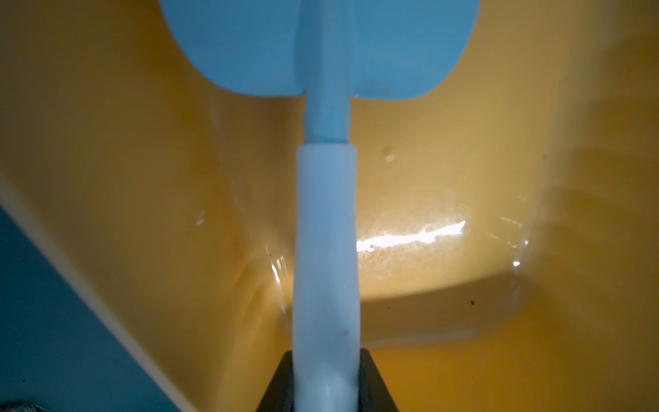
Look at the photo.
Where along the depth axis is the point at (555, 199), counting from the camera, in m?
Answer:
Maybe 0.098 m.
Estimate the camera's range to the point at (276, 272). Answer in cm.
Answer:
Close to 13.3 cm.
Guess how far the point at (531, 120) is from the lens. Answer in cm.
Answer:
It's about 8.9 cm away.
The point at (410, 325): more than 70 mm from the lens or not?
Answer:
yes
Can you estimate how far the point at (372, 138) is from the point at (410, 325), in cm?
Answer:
The distance is about 11.3 cm.
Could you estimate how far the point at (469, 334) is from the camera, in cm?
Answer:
Its depth is about 14.1 cm.
